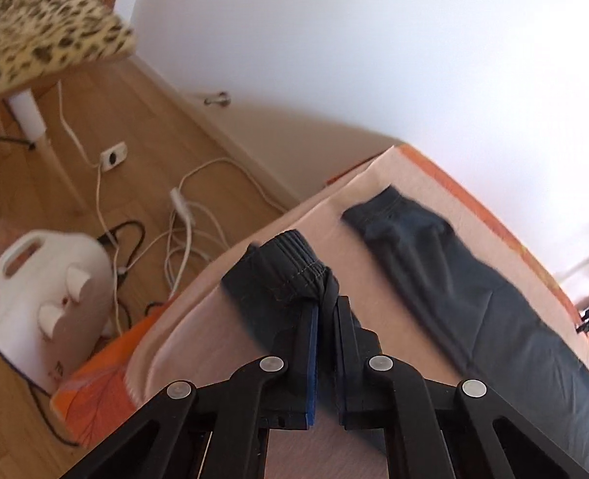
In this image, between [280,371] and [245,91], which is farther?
[245,91]

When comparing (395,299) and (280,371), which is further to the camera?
(395,299)

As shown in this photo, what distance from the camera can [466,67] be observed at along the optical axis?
14.73 inches

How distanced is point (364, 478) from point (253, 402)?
0.137m

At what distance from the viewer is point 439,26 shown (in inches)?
14.14

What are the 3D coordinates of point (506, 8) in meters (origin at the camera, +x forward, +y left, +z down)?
(0.268, -0.316, -0.358)

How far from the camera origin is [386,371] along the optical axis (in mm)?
70

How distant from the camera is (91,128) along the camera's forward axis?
26.14 inches

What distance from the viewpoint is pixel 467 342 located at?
9.21 inches

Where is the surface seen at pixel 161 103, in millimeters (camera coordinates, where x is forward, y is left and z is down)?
(835, 443, -429)

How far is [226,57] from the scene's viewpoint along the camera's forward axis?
0.663 meters

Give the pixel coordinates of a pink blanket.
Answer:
(214, 342)

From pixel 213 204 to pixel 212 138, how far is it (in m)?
0.256

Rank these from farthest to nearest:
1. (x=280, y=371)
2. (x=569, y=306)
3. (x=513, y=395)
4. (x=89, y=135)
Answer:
(x=89, y=135) > (x=569, y=306) > (x=513, y=395) > (x=280, y=371)

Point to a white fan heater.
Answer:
(48, 288)

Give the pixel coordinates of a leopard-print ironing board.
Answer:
(28, 33)

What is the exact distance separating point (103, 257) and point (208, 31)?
66.8 cm

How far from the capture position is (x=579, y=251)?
385 mm

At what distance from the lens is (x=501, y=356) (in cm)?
23.9

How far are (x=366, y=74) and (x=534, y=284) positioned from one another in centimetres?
49.0
